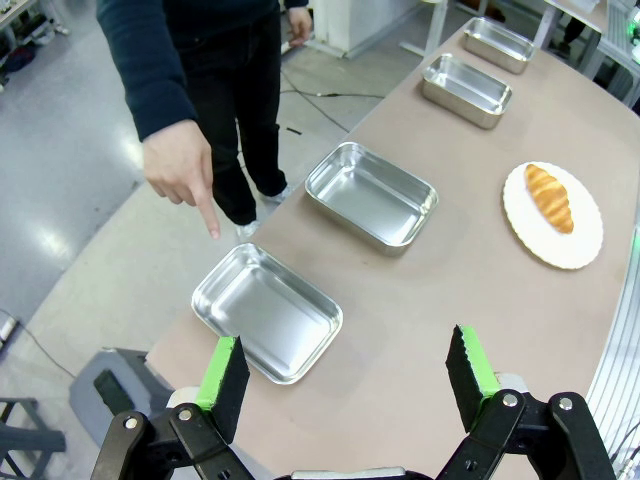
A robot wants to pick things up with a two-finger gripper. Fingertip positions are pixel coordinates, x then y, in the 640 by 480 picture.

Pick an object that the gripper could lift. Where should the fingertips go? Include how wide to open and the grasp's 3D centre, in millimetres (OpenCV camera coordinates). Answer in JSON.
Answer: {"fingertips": [[208, 343], [226, 317]], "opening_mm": 43, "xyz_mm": [-141, 117, 476]}

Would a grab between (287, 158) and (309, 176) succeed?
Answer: No

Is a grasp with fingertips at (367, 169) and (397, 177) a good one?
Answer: No

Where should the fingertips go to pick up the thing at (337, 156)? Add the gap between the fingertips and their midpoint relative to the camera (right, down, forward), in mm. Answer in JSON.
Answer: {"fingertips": [[343, 241], [361, 219]], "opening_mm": 47, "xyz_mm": [49, -22, 544]}

